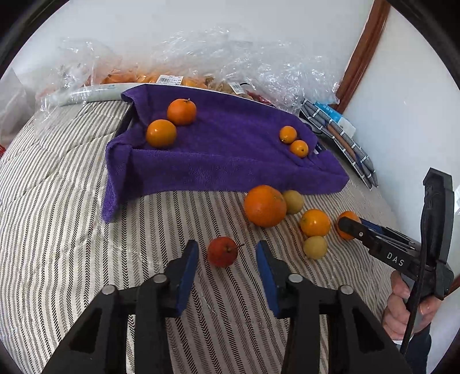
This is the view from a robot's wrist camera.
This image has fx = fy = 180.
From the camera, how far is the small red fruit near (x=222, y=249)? ~121 millimeters.
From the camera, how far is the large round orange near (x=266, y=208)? ~150 millimeters.
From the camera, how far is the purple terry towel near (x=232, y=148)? ~231 millimeters.
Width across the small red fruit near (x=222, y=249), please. ~22 millimeters.
